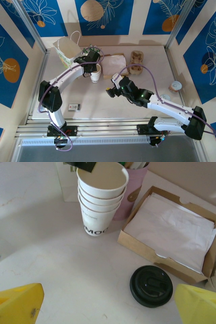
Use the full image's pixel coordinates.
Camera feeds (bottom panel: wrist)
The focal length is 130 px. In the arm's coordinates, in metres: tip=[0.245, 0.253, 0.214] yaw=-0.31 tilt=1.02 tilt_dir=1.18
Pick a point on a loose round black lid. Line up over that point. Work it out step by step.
Loose round black lid: at (151, 285)
Spot straight below the gripper: (96, 311)
Gap right in the image ≈ 0.111 m
Gap up in the image ≈ 0.046 m
Image right, in the arm's axes = (cos(yaw), sin(yaw)) = (cos(-0.31), sin(-0.31)) = (0.952, -0.305)
Image up, in the arm's axes = (-sin(yaw), cos(yaw)) = (0.305, 0.952)
Move = gap right * image right + gap up * image up = 0.111 * (0.952, -0.305) + 0.046 * (0.305, 0.952) = (0.120, 0.010) m
New position = tip + move = (0.245, 0.253) + (0.120, 0.010) = (0.365, 0.263) m
Length of the move = sqrt(0.120^2 + 0.010^2) = 0.120 m
Lined up already (within 0.02 m)? 0.120 >= 0.02, so no
